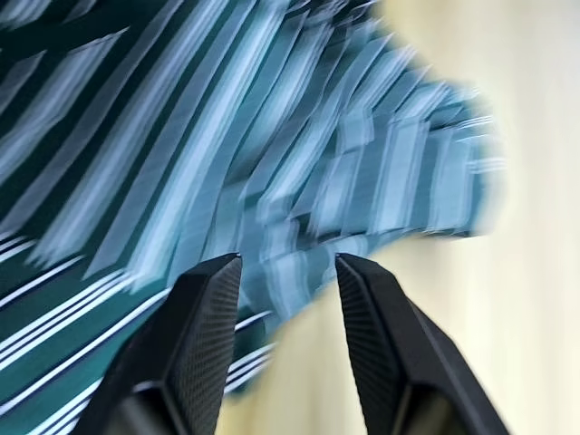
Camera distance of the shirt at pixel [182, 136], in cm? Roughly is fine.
approximately 17 cm
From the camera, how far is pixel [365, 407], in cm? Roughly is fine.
approximately 7 cm
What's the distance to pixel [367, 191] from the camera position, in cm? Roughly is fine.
approximately 20 cm
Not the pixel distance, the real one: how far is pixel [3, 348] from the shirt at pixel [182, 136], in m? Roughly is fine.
approximately 0.14 m
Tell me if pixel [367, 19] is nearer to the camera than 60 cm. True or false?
true
